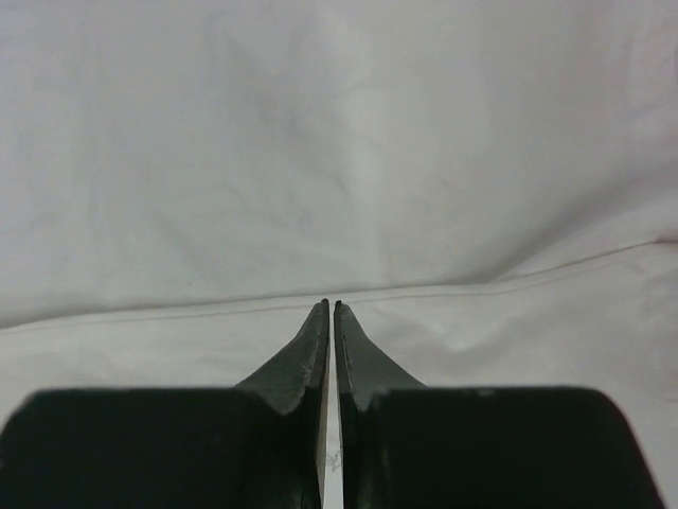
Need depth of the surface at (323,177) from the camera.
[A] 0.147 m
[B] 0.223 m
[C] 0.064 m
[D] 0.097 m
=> [B] 0.223 m
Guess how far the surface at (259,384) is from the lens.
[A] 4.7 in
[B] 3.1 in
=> [B] 3.1 in
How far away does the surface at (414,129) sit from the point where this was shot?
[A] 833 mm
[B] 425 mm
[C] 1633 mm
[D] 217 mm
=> [D] 217 mm
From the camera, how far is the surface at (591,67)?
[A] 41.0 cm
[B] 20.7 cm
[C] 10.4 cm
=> [B] 20.7 cm
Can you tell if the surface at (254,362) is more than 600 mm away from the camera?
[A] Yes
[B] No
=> [B] No
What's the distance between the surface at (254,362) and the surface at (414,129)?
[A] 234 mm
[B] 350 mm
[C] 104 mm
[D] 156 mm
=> [D] 156 mm
